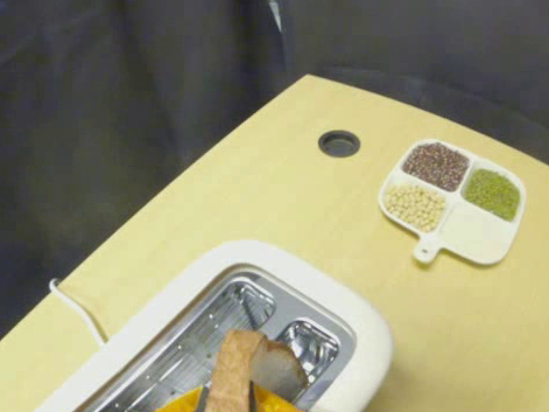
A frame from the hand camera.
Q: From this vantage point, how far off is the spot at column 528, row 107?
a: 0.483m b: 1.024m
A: a
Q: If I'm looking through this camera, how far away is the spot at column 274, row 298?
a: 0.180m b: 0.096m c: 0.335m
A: a
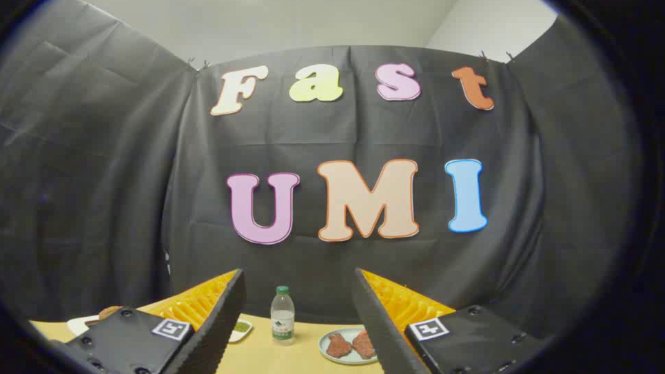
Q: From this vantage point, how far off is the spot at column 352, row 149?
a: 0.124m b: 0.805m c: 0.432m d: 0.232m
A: b
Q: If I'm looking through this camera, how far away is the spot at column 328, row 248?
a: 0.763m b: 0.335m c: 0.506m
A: a
